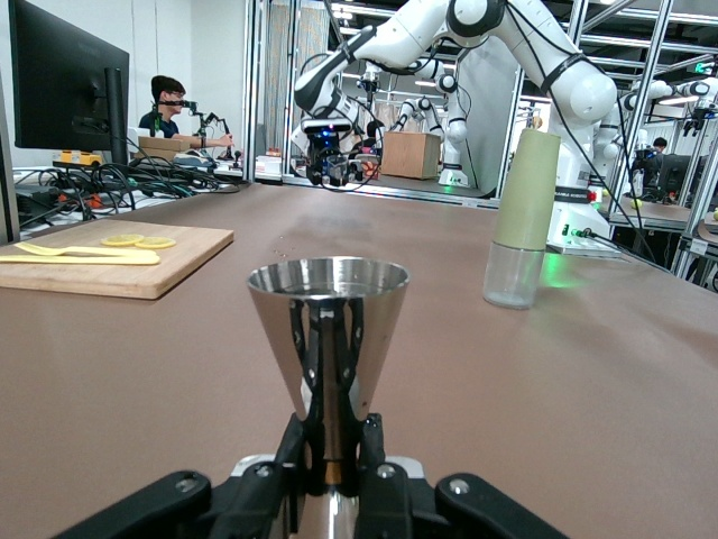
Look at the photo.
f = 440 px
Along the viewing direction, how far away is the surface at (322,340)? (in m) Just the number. 0.109
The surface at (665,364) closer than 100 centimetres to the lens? Yes.
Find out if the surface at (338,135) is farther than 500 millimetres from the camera Yes.
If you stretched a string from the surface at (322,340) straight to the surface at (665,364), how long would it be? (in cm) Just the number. 50.3
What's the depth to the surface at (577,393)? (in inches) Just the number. 15.3
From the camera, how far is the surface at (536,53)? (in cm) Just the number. 90.7
